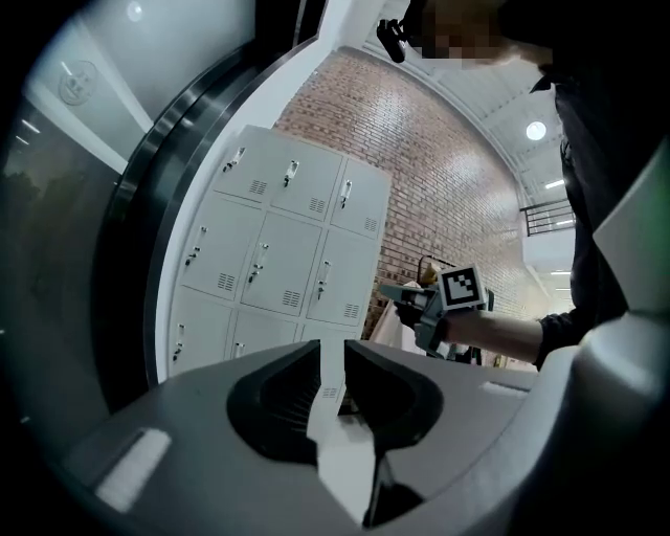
Prompt: Between the surface at (476, 255) and the surface at (339, 278), which is at greater depth?
Response: the surface at (476, 255)

Prompt: between the surface at (400, 252) and the surface at (443, 311) which is further from camera
Response: the surface at (400, 252)

Prompt: The surface at (302, 245) or the surface at (429, 201): which one is farther away from the camera?
Response: the surface at (429, 201)

Prompt: Estimate the camera's range to the surface at (292, 313). Roughly is fine.
Response: around 664 millimetres

Prompt: Between the surface at (302, 245) and the surface at (476, 255), what's the distance? Roughly is fine.
Response: around 2234 millimetres

